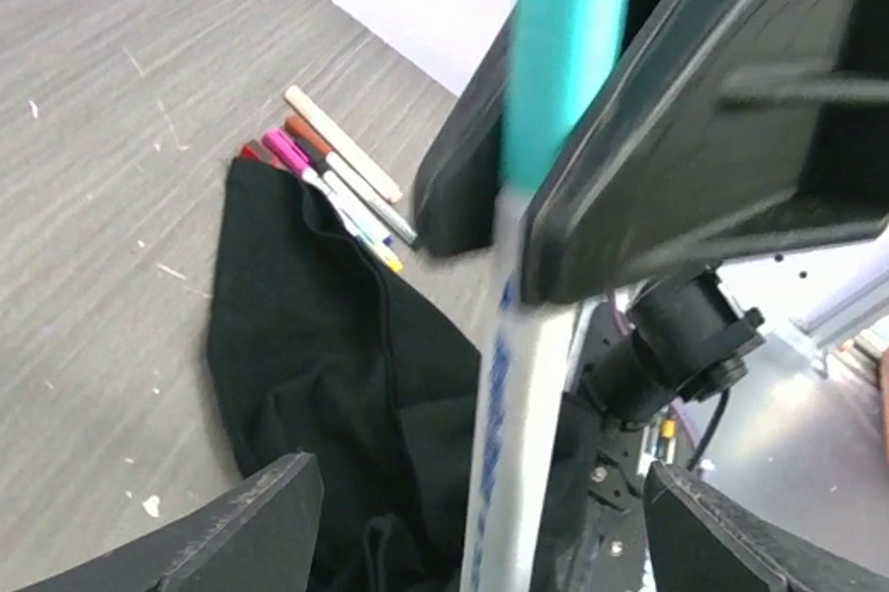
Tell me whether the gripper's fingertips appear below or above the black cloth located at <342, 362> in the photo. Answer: below
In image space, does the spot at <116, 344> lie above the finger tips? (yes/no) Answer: yes
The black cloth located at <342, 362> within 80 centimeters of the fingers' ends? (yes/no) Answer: yes
